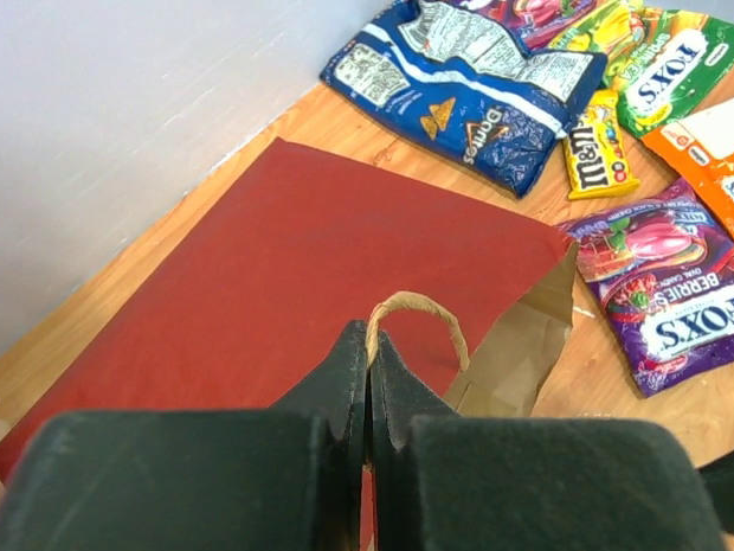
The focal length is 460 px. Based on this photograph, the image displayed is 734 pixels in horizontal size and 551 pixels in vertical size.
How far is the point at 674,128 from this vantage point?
0.451 metres

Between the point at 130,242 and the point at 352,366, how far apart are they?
1.627 feet

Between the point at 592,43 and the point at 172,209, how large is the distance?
1.645 ft

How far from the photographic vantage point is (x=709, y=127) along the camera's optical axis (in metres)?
0.439

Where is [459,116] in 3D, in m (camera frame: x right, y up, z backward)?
(0.095, 0.162, -0.471)

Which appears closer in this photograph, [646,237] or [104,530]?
[104,530]

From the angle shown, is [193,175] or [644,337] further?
[193,175]

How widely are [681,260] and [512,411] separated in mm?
191

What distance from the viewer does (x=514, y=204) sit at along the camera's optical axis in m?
0.464

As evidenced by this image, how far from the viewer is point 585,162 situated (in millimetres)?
450

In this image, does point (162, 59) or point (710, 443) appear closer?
point (710, 443)

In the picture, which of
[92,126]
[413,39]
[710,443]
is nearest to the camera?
[710,443]

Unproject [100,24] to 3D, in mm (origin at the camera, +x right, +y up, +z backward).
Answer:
(-221, 207, -381)

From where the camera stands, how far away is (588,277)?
399 millimetres

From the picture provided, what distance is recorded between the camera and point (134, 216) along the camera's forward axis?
50.8 cm

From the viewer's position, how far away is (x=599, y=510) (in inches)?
1.20

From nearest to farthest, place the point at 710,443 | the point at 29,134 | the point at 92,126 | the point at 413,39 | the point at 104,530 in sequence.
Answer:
the point at 104,530
the point at 710,443
the point at 29,134
the point at 92,126
the point at 413,39

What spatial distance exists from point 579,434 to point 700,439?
1.342 ft

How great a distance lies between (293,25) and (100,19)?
20.4 centimetres

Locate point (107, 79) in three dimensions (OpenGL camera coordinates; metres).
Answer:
(-0.230, 0.173, -0.408)

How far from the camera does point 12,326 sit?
18.70 inches

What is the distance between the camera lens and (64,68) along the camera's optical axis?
38.0 centimetres

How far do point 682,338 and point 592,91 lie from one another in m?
0.267
